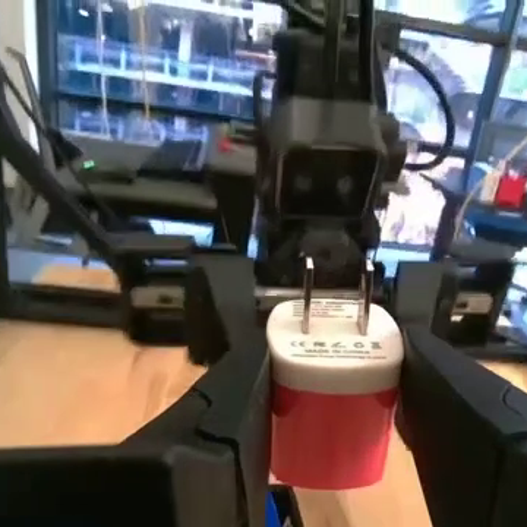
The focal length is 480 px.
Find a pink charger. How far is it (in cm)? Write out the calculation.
Position in the image: (335, 337)
Endpoints: (334, 299), (334, 489)
Size in the image = 489 - 299 = 190 px
Real size: about 4.1 cm
Distance = focal length * real size / size in the image = 480 * 4.1 / 190 = 10.4 cm
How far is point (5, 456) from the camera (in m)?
0.035
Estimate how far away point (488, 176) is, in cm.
222.7
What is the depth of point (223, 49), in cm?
309.4
